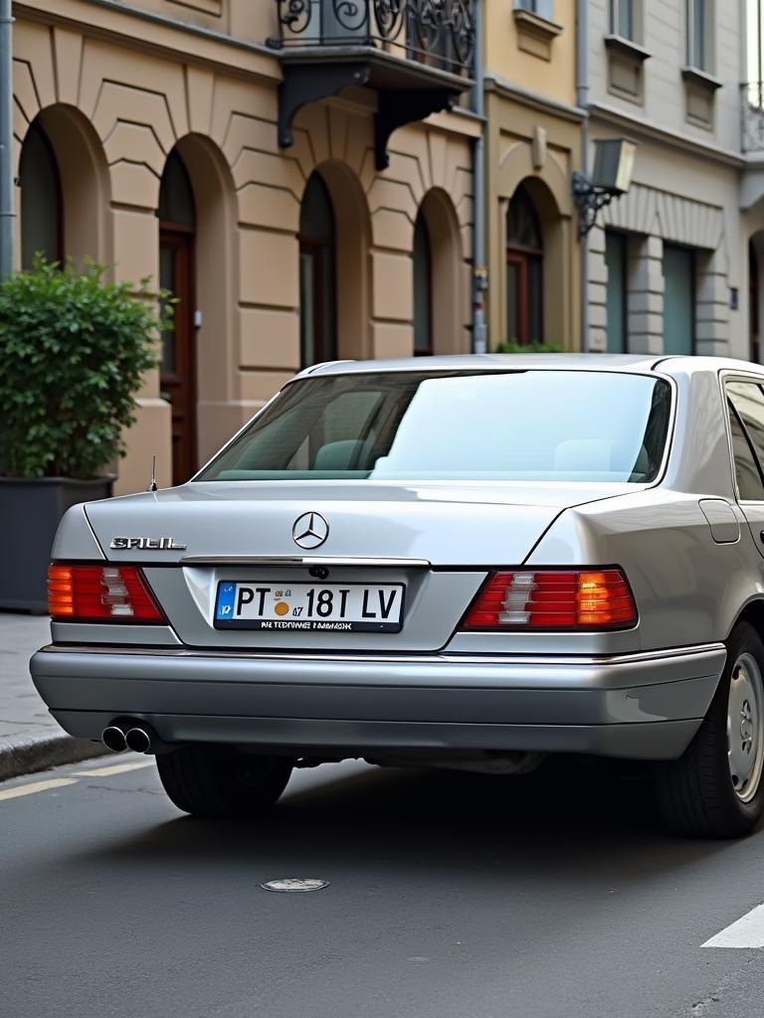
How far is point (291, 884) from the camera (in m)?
6.006
